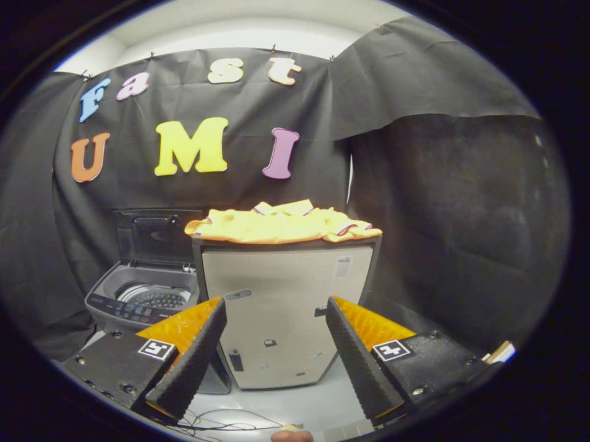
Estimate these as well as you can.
depth reading for the cabinet at 284,314	15.1 inches
the spot at 125,281 distance from lens	20.0 inches
the spot at 369,274 distance from viewpoint	15.8 inches
depth of the spot at 136,130	26.7 inches
measured distance the spot at 424,141 to the cabinet at 284,314	32.0 inches
the spot at 286,217 distance from lens	19.0 inches
